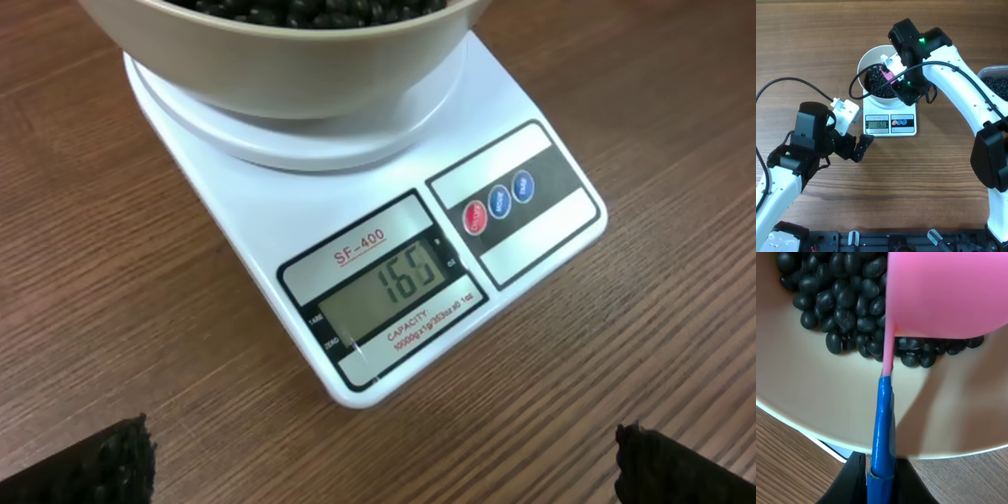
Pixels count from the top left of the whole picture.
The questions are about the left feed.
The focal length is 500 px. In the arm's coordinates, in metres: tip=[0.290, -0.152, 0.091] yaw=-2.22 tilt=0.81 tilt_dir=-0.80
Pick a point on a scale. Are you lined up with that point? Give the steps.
Scale: pixel (258, 211)
Going straight down, the gripper lands at: (351, 451)
Offset right in the image ≈ -0.042 m
Offset up in the image ≈ 0.086 m
Image right, in the arm's axes = (cos(yaw), sin(yaw)) = (cos(-2.22), sin(-2.22)) = (-0.605, -0.797)
Image up, in the arm's axes = (-sin(yaw), cos(yaw)) = (0.797, -0.605)
Move = offset right · image right + offset up · image up = -0.042 · (-0.605, -0.797) + 0.086 · (0.797, -0.605) = (0.094, -0.019) m
Target = tip + move = (0.290, -0.152) + (0.094, -0.019) = (0.384, -0.171) m
Distance to move = √(0.094² + (-0.019)²) = 0.096 m
Lined up (within 0.02 m)? 0.096 ≥ 0.02, so no
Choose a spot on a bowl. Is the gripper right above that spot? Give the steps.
Bowl: pixel (289, 72)
Going straight down, the gripper lands at: (351, 451)
Offset right in the image ≈ -0.029 m
Offset up in the image ≈ 0.097 m
Image right, in the arm's axes = (cos(yaw), sin(yaw)) = (cos(-2.22), sin(-2.22)) = (-0.605, -0.797)
Image up, in the arm's axes = (-sin(yaw), cos(yaw)) = (0.797, -0.605)
Move = offset right · image right + offset up · image up = -0.029 · (-0.605, -0.797) + 0.097 · (0.797, -0.605) = (0.095, -0.036) m
Target = tip + move = (0.290, -0.152) + (0.095, -0.036) = (0.385, -0.188) m
Distance to move = √(0.095² + (-0.036)²) = 0.102 m
Lined up (within 0.02 m)? 0.102 ≥ 0.02, so no
